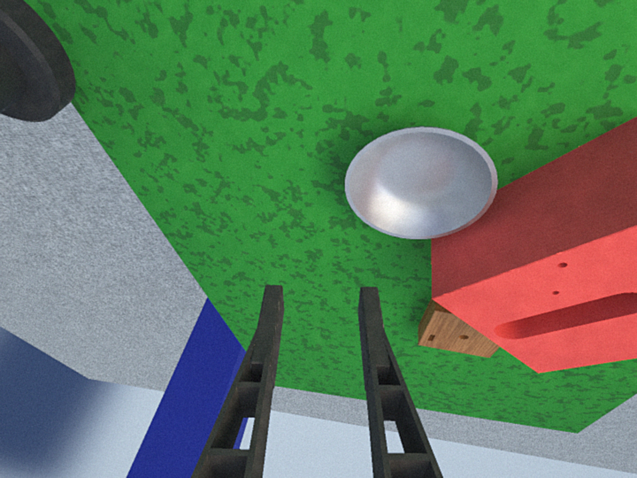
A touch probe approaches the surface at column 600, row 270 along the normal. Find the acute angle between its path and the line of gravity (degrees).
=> 0°
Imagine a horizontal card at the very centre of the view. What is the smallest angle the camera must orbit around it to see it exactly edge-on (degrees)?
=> 39°
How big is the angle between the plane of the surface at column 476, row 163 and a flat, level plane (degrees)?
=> 52°
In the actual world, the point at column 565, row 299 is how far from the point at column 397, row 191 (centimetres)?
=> 12 centimetres
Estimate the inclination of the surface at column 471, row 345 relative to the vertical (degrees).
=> 90°
